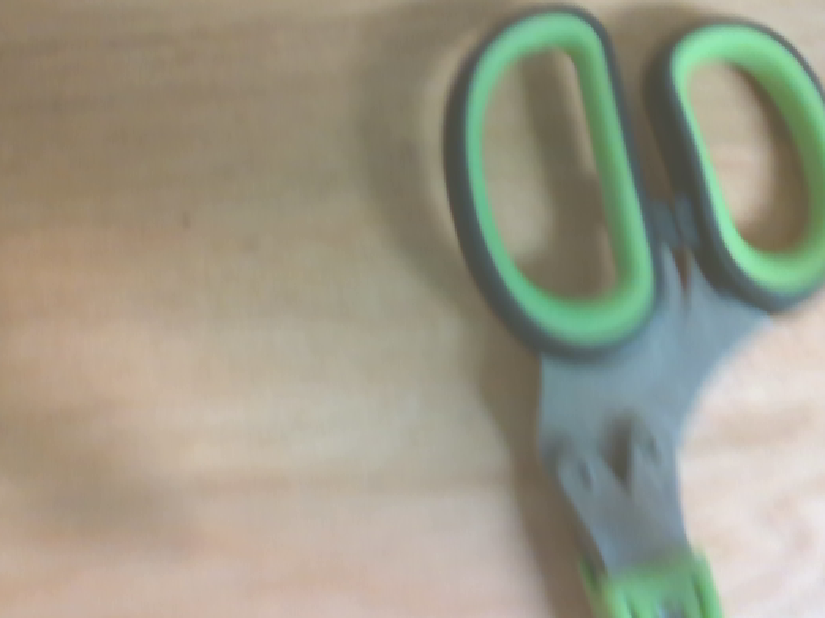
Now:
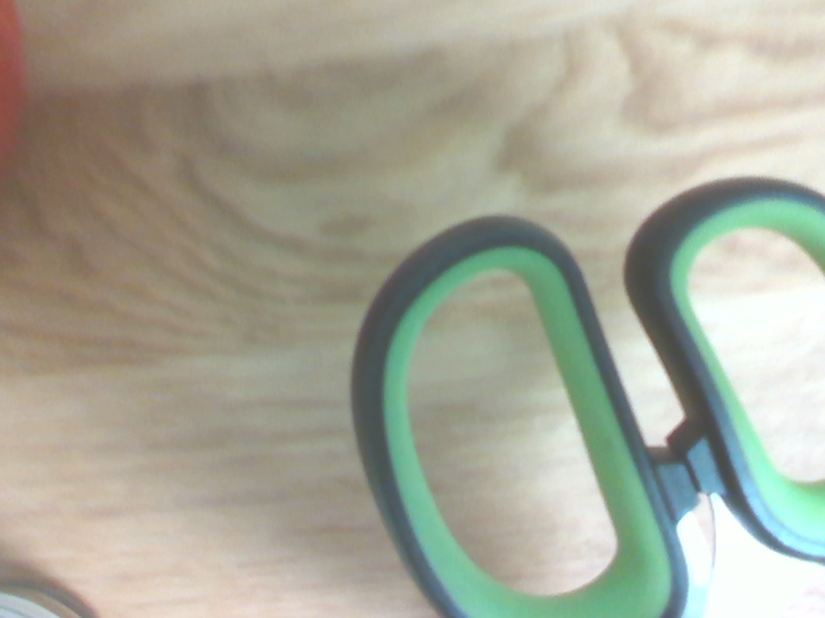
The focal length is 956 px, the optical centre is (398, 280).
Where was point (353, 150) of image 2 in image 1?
out of view
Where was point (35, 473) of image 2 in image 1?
out of view
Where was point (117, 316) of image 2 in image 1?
out of view
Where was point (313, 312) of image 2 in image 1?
out of view
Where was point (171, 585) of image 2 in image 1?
[9, 182]
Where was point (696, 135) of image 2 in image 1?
out of view
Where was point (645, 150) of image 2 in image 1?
out of view
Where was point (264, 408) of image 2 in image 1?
[97, 18]
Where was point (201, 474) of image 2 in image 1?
[37, 79]
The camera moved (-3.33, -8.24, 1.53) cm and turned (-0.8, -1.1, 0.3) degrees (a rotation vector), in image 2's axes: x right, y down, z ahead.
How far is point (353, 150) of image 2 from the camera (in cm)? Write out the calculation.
Same point in image 1: out of view, so can't triangulate
Depth by eye: about 18.5 cm
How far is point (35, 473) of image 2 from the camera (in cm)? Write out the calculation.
Same point in image 1: out of view, so can't triangulate
Depth by eye: about 18.8 cm
